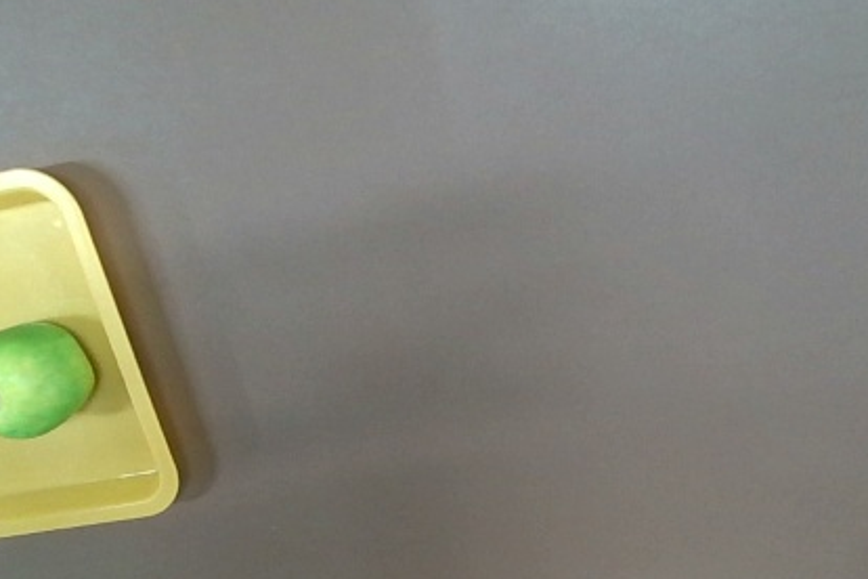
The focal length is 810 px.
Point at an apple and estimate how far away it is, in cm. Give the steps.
Pixel: (28, 376)
Endpoints: (1, 332), (49, 428)
Apparent size = √((49 - 1)² + (428 - 332)²) = 107 px
Physical size ≈ 7.2 cm
Depth = focal length × physical size / apparent size = 810 × 7.2 / 107 = 54.5 cm
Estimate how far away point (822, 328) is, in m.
0.554
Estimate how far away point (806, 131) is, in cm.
50.6
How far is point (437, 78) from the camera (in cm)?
51.1
